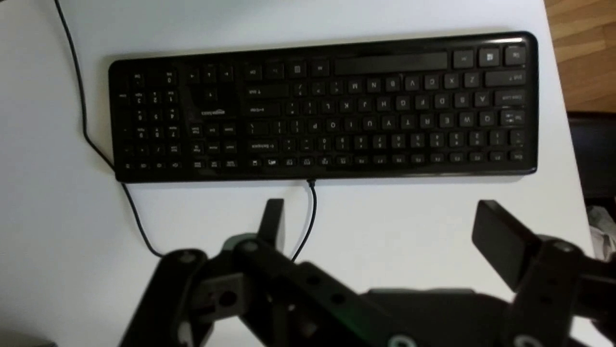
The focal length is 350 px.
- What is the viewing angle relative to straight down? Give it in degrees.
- 11°
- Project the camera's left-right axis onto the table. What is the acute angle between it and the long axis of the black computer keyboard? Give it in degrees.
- 2°
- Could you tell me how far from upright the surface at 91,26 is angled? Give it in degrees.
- 90°
